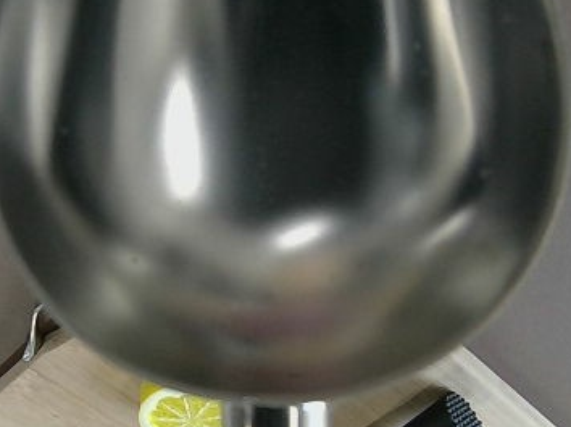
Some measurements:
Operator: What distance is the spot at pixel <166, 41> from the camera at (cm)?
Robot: Maybe 9.4cm.
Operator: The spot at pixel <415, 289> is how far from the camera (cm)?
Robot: I'd estimate 10.7cm.
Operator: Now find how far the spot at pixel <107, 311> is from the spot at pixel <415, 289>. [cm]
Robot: Roughly 4.4cm.
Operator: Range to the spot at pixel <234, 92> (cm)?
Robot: Its depth is about 9.4cm.
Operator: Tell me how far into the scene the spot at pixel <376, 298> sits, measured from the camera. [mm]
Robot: Roughly 105mm.
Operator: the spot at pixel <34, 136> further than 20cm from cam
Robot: No
